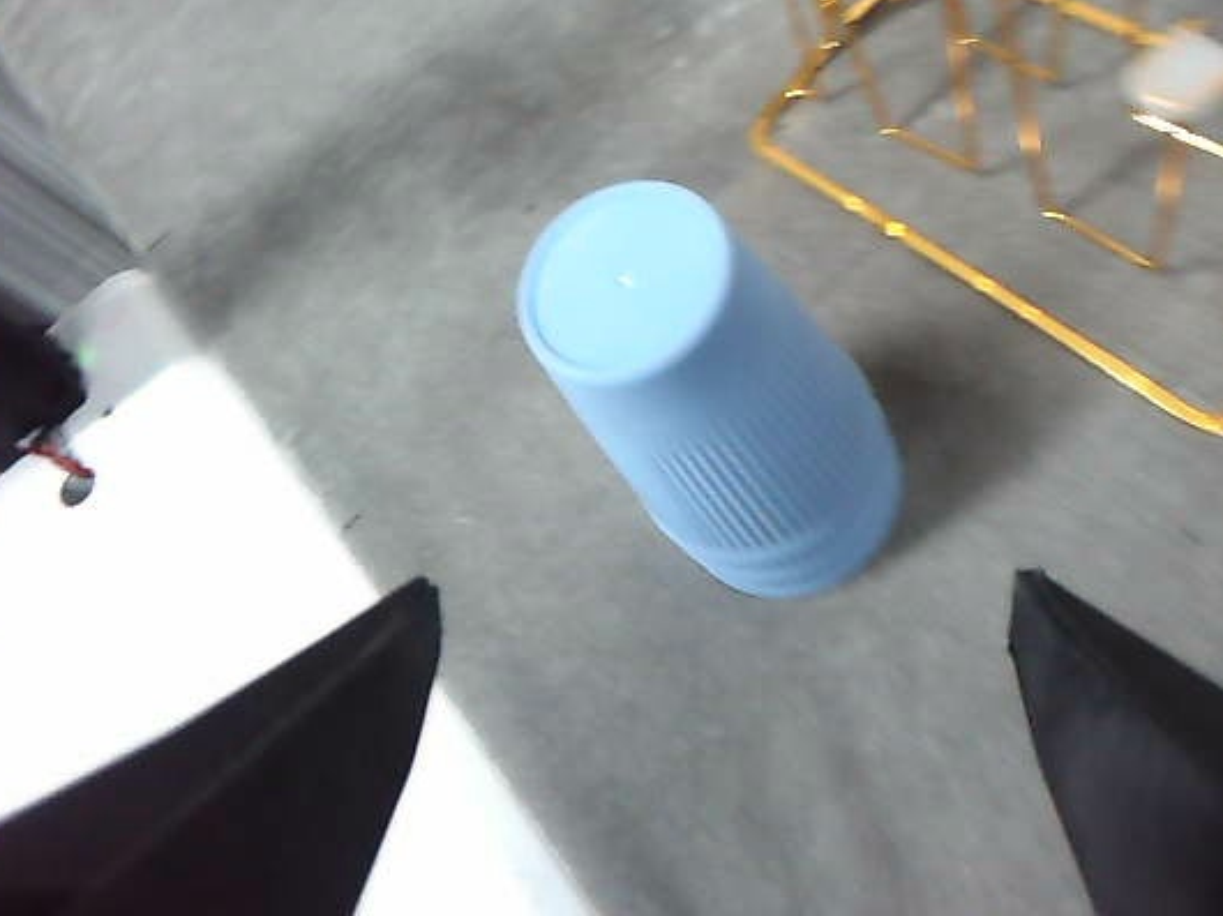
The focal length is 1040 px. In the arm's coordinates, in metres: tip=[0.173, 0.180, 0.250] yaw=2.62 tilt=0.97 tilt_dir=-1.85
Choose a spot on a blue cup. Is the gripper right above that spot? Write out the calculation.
Blue cup: at (730, 409)
Going straight down, the gripper lands at: (971, 850)
Offset right in the image: about -0.037 m
Offset up in the image: about 0.090 m
Image right, in the arm's axes = (cos(yaw), sin(yaw)) = (cos(2.62), sin(2.62)) = (-0.867, 0.498)
Image up, in the arm's axes = (-sin(yaw), cos(yaw)) = (-0.498, -0.867)
Move = offset right * image right + offset up * image up = -0.037 * (-0.867, 0.498) + 0.090 * (-0.498, -0.867) = (-0.013, -0.096) m
Goal = tip + move = (0.173, 0.180) + (-0.013, -0.096) = (0.160, 0.084) m
Distance to move = sqrt((-0.013)^2 + (-0.096)^2) = 0.097 m
Lined up (within 0.02 m)? 0.097 >= 0.02, so no
